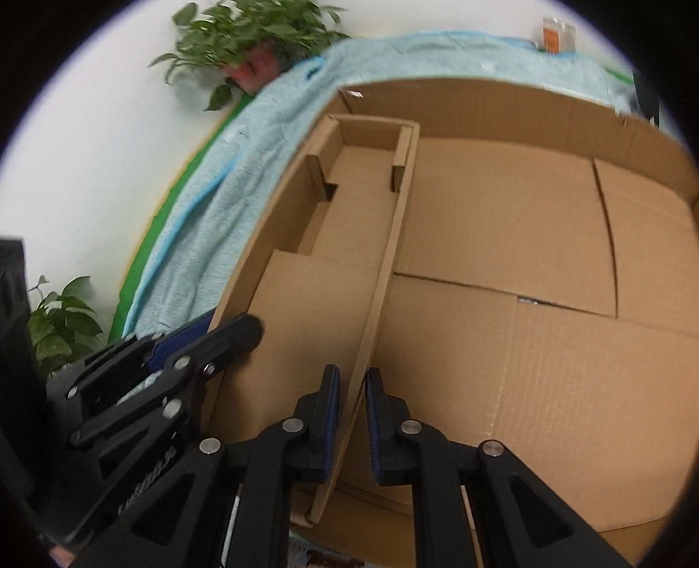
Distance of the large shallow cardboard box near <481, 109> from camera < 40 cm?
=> yep
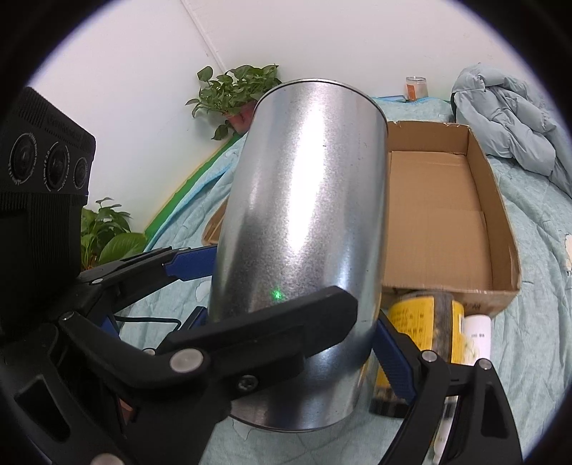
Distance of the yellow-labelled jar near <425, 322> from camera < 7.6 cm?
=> nope
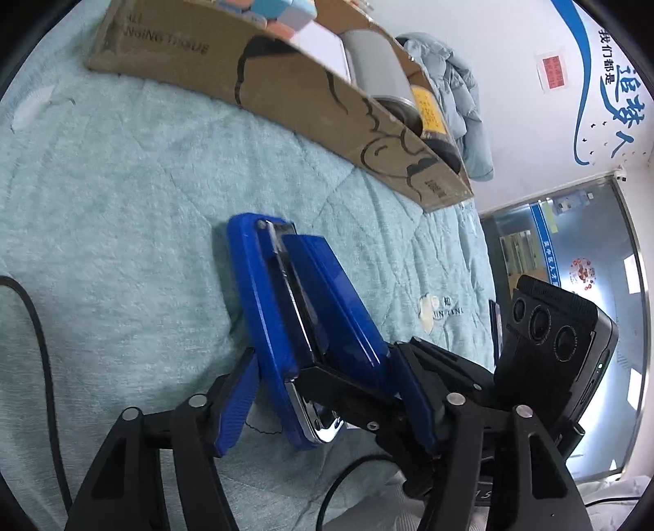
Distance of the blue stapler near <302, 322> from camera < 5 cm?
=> nope
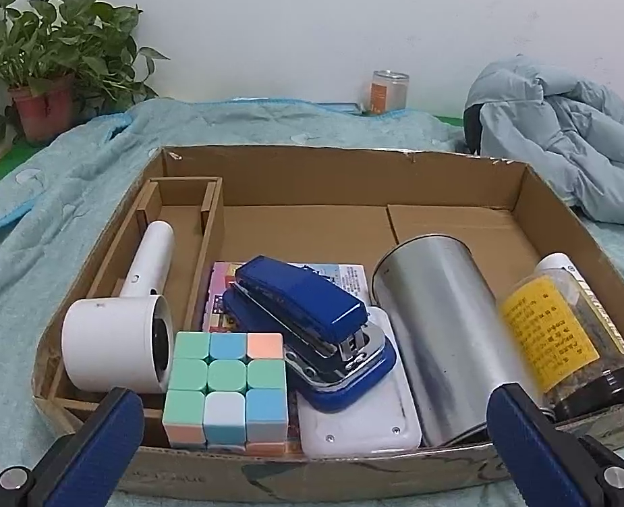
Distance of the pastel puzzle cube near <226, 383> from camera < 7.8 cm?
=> nope
